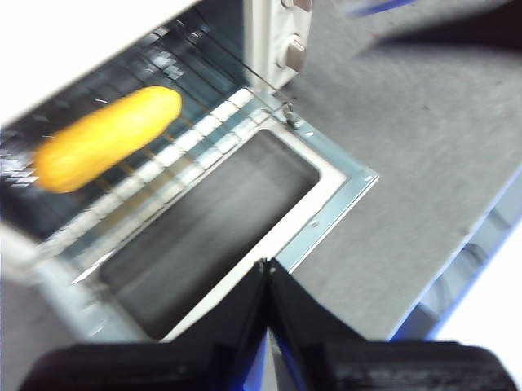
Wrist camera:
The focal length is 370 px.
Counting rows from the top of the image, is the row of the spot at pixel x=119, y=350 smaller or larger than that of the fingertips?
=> Larger.
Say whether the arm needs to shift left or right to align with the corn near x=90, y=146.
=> Left.
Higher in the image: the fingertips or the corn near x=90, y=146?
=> The corn near x=90, y=146.
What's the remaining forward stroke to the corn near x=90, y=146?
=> 17.7 cm.
